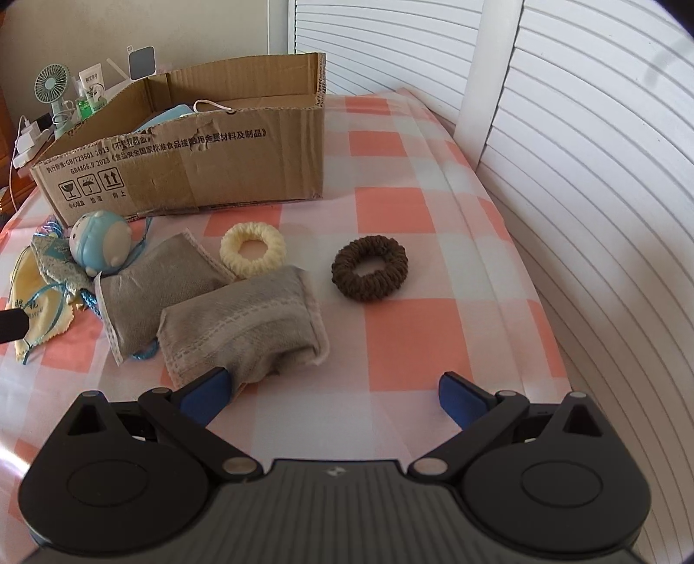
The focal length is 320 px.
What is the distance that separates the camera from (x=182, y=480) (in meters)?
0.049

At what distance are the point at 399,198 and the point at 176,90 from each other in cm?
35.5

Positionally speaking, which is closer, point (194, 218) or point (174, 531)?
point (174, 531)

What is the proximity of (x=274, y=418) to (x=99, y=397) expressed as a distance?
86mm

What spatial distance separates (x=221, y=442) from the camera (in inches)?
2.52

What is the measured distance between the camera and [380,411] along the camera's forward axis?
0.484ft

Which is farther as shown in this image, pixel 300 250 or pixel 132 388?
pixel 300 250

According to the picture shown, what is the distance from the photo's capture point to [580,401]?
0.239 feet

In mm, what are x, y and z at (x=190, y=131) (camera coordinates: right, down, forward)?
(-98, -109, 176)

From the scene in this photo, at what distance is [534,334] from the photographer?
0.175 metres

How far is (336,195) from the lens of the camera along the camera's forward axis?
0.808 ft

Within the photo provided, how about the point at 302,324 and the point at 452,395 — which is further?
the point at 302,324

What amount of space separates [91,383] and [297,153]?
7.77 inches

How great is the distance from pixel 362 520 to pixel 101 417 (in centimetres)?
7.1

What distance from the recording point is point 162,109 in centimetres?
35.2

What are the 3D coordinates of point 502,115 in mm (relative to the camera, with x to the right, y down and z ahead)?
(175, -196, 276)

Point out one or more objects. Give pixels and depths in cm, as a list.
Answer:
- cream scrunchie [253, 251]: 20.6 cm
- brown scrunchie [369, 268]: 19.9 cm
- cardboard box [195, 148]: 18.7 cm
- blue-capped doll [100, 239]: 16.7 cm

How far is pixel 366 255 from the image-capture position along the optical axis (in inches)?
7.87
